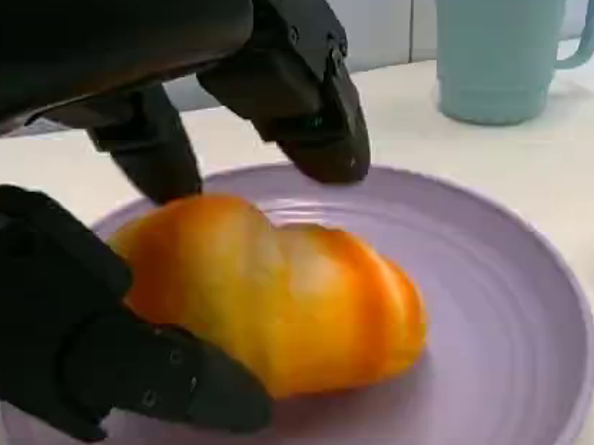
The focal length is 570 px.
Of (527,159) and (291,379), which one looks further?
(527,159)

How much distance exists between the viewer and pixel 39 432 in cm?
17.1

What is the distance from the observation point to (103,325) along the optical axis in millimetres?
107

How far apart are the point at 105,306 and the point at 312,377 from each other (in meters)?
0.073

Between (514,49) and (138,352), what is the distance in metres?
0.308

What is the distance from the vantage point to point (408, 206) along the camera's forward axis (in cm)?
26.9

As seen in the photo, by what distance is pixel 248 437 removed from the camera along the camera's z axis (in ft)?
0.599

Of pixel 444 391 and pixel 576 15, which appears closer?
pixel 444 391

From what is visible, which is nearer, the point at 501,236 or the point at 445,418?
the point at 445,418

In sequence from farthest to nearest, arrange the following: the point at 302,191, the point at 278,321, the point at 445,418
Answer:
the point at 302,191 > the point at 445,418 > the point at 278,321

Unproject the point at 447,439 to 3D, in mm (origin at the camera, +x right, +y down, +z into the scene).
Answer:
(46, 66, 179)

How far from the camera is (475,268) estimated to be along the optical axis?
23.5cm

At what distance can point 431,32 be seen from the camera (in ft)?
1.593

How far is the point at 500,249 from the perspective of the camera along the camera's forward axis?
0.233m

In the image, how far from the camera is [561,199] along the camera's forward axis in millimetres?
299

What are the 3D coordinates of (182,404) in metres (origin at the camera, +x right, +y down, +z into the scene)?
(-0.025, 0.039, 0.122)

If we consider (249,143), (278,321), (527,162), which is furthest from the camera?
(249,143)

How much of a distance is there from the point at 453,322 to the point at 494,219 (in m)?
0.049

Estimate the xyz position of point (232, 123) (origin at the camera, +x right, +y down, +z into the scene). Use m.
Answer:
(-0.047, -0.073, 0.410)

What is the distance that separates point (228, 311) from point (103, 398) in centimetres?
4.2

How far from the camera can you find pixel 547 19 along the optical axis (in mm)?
329

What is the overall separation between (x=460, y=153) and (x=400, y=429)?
0.207m

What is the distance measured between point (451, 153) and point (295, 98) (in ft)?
0.718
